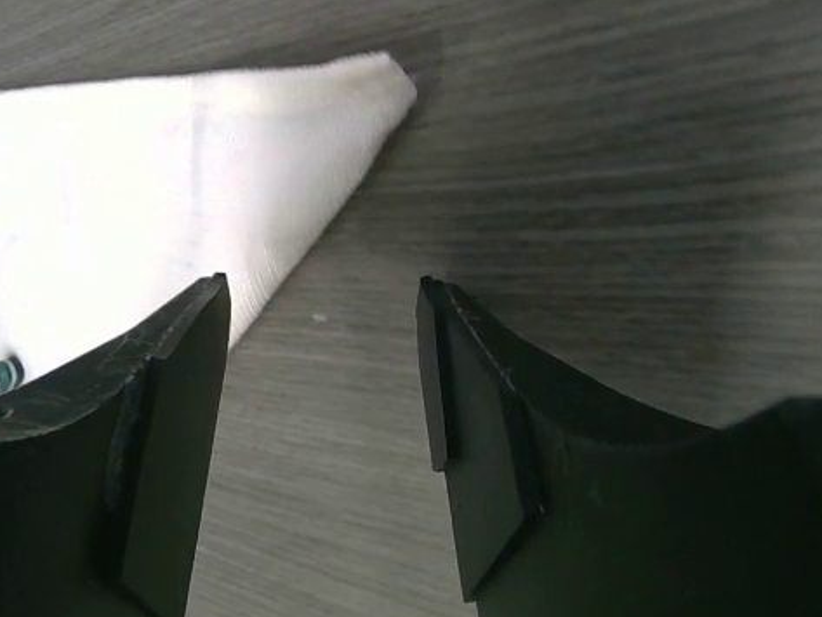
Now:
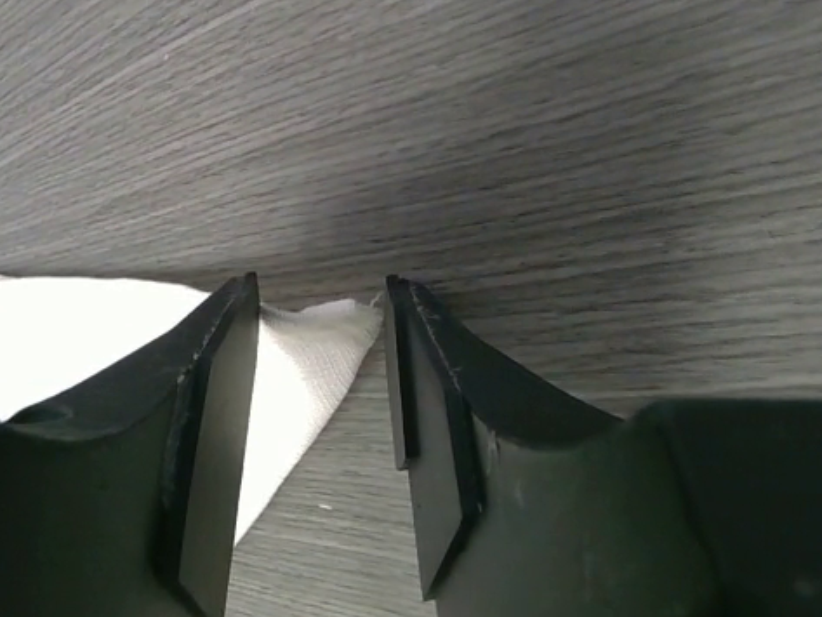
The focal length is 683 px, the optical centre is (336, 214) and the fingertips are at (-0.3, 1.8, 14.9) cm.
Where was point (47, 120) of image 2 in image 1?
out of view
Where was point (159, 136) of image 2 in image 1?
out of view
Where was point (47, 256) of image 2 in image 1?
[54, 66]
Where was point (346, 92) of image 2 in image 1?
out of view
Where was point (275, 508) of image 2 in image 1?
[266, 325]
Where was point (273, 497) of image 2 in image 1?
[263, 312]
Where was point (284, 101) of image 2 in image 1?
out of view
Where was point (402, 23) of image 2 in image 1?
out of view
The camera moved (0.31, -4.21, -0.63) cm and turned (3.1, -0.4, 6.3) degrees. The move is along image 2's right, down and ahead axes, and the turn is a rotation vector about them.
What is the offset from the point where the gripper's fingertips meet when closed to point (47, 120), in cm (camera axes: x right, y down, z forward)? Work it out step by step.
Match in image 1: out of view, so can't triangulate
Depth by eye ≈ 22.1 cm
Right of the camera = (x − centre x) × depth ÷ focal length = (47 − 336) × 22.1 ÷ 683 = -9.4 cm
Down from the camera = (y − centre y) × depth ÷ focal length = (120 − 214) × 22.1 ÷ 683 = -3.0 cm
From the fingertips = (right, down, depth) − fingertips = (-9.4, -3.0, 22.1) − (-0.3, 1.8, 14.9) = (-9.1, -4.8, 7.2) cm
Between the fingers? no
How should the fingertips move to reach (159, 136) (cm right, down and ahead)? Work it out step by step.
Match in image 1: out of view, so can't triangulate
Depth by eye ≈ 19.1 cm
Right of the camera = (x − centre x) × depth ÷ focal length = (159 − 336) × 19.1 ÷ 683 = -4.9 cm
Down from the camera = (y − centre y) × depth ÷ focal length = (136 − 214) × 19.1 ÷ 683 = -2.2 cm
From the fingertips = (right, down, depth) − fingertips = (-4.9, -2.2, 19.1) − (-0.3, 1.8, 14.9) = (-4.6, -4.0, 4.2) cm
Between the fingers? no
